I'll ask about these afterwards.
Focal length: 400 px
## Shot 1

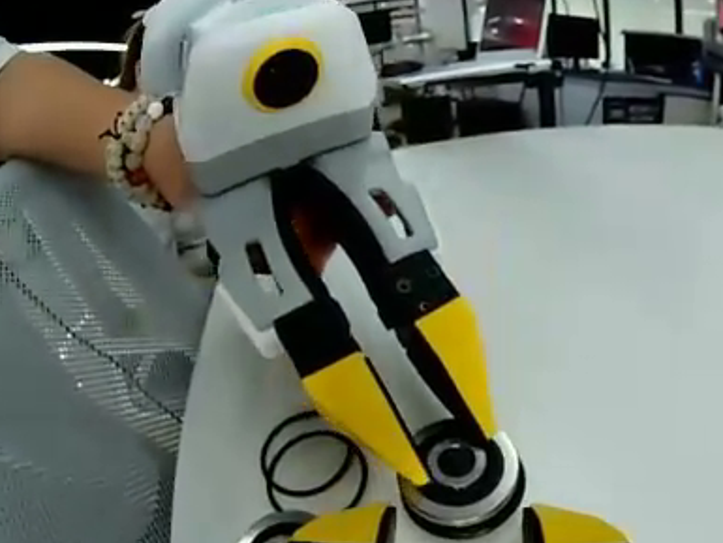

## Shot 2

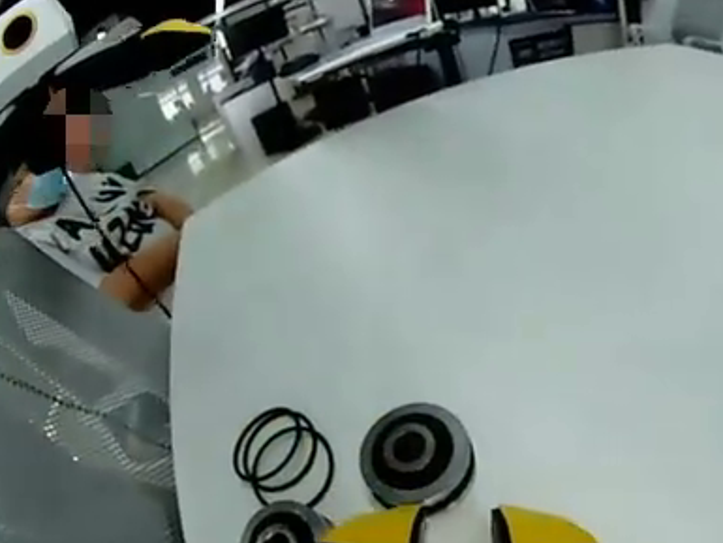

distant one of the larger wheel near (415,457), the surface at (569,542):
The larger wheel near (415,457)
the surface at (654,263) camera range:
17.4 centimeters
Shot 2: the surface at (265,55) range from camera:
335.1 centimeters
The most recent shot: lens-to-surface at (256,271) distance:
32.6 centimeters
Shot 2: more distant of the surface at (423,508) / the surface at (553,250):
The surface at (553,250)
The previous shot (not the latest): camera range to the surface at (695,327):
15.7 centimeters
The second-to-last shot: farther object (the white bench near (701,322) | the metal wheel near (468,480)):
The white bench
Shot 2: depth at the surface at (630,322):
15.4 centimeters
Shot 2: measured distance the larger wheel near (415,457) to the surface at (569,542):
6.8 centimeters
